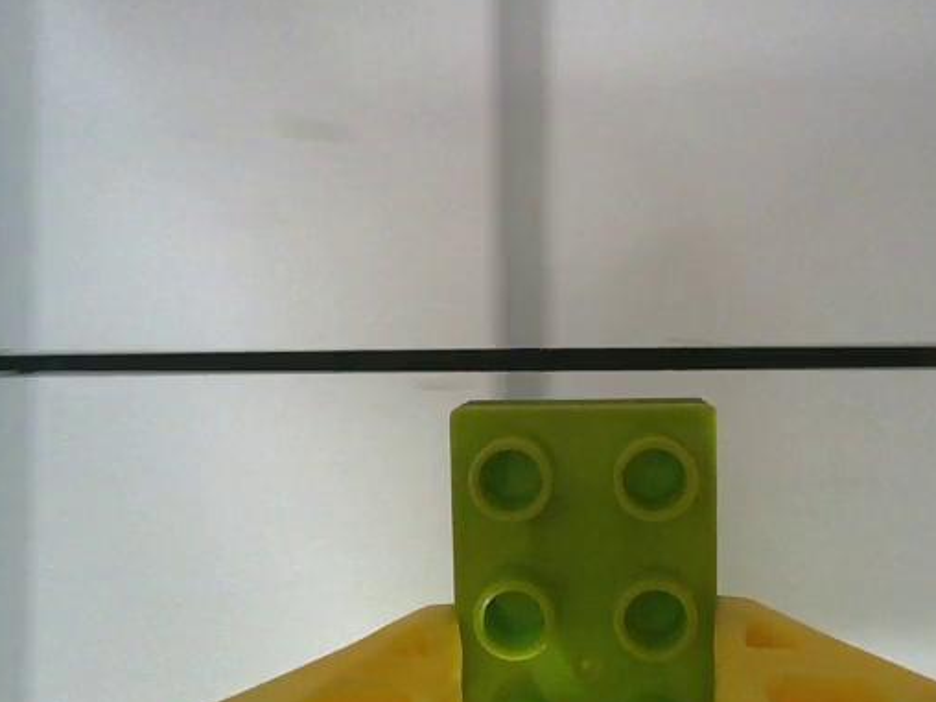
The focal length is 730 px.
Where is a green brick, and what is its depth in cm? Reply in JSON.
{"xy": [583, 498], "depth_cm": 8.3}
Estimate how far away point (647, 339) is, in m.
0.12
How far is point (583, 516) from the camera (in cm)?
8.3
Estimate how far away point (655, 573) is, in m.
0.08
